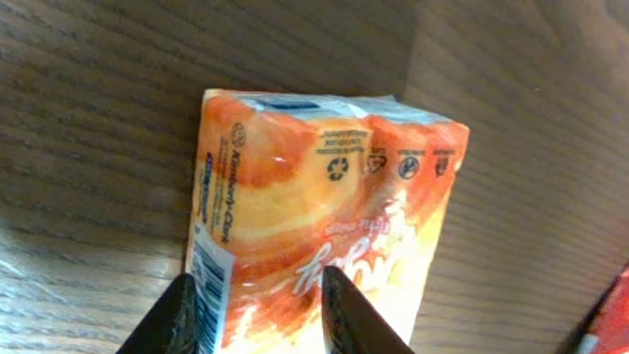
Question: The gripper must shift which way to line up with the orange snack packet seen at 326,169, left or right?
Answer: right

